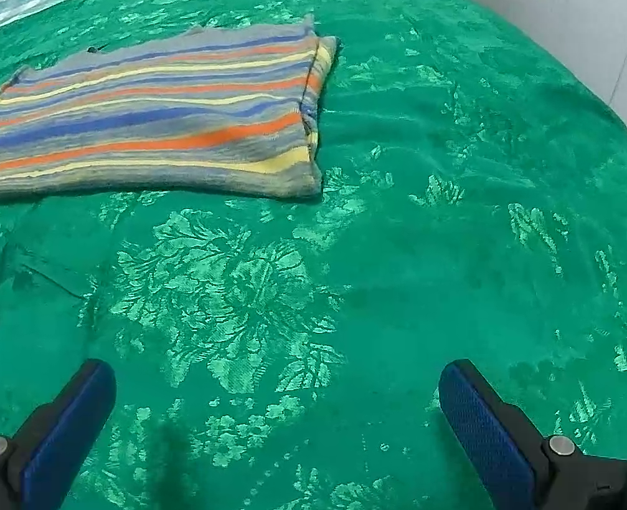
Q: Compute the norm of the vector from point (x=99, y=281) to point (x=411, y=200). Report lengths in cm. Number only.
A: 17.3
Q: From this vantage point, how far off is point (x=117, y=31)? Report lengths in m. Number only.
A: 0.427
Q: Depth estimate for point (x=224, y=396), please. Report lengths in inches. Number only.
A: 5.6
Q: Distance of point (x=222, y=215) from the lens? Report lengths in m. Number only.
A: 0.203
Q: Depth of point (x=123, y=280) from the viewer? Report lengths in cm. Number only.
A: 17.7
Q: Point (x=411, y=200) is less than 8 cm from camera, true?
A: Nope
